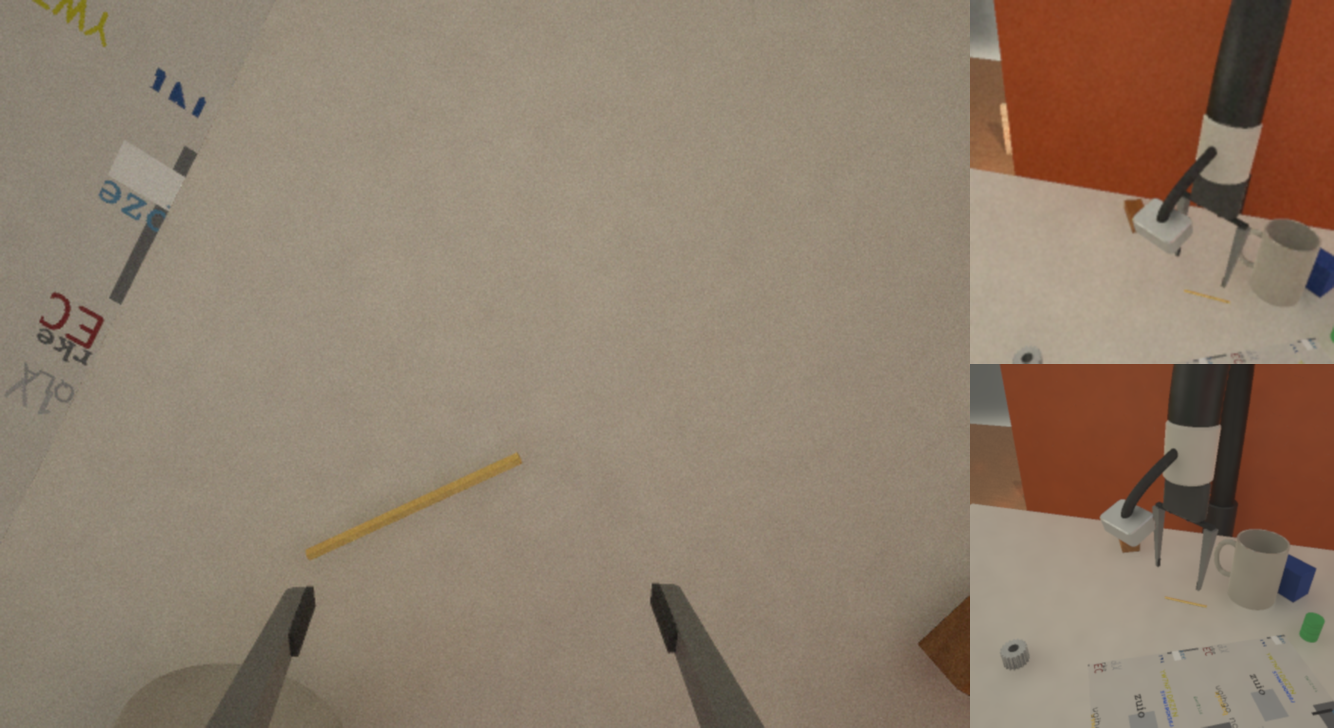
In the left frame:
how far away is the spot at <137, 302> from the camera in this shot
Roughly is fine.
177 mm
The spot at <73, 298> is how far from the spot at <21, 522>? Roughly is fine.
76 mm
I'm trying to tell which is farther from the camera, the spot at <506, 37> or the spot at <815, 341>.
The spot at <815, 341>
